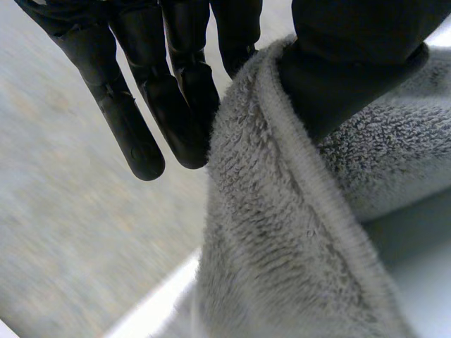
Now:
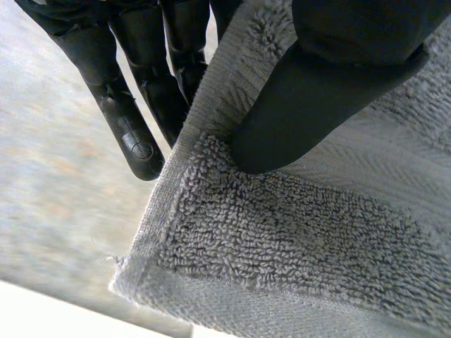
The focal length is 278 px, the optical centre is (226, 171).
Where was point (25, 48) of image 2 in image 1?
out of view
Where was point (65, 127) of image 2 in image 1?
[47, 68]
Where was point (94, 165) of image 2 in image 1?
[59, 120]
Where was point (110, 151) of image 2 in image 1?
[83, 113]
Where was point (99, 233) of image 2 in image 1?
[26, 197]
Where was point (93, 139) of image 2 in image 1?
[71, 93]
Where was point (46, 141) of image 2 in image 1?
[18, 74]
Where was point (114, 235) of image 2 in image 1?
[41, 206]
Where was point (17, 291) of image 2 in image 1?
out of view
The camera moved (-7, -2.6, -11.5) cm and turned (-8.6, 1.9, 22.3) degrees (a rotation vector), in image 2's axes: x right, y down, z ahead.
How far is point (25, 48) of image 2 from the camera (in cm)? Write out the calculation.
In image 1: out of view, so can't triangulate
Depth by eye ≈ 58.2 cm
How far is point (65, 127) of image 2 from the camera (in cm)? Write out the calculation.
In image 1: (47, 68)
Lens distortion: small
With the camera's turn undone = (47, 68) rotated by (8.6, -1.9, -22.3) degrees = (-12, 101)
Parallax in x = -12 - 65 = -77 px
Pixels from centre = -12 - 226 = -238 px
Depth = (focal length * move right - pixels from centre * move ahead) / parallax = (278 * (-7) - (-238) * (-11.5)) / (-77) = (-1946 - 2737) / (-77) = -4683 / (-77) = 60.8 cm
